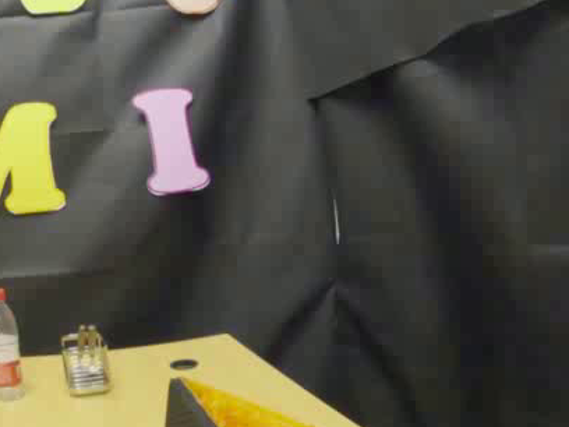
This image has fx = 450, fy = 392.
Depth of the spot at pixel (6, 276) from the viewer?
[a] 36.8 inches
[b] 63.7 inches
[c] 21.3 inches
[d] 110.1 inches

a

Depth of the spot at pixel (308, 168) from the viewer?
[a] 16.9 inches
[b] 9.8 inches
[c] 29.1 inches
[d] 50.0 inches

d

Depth of the spot at pixel (168, 177) from the viewer?
[a] 116.9 inches
[b] 72.4 inches
[c] 44.8 inches
[d] 188.8 inches

c

Depth of the spot at pixel (226, 165) from the viewer?
[a] 47.7 inches
[b] 101.0 inches

a

Depth of the spot at pixel (399, 230) from the viewer?
[a] 77.4 inches
[b] 42.7 inches

b

Depth of the spot at pixel (417, 197) from the viewer?
[a] 77.5 inches
[b] 40.8 inches
[c] 279.5 inches
[d] 147.2 inches

b

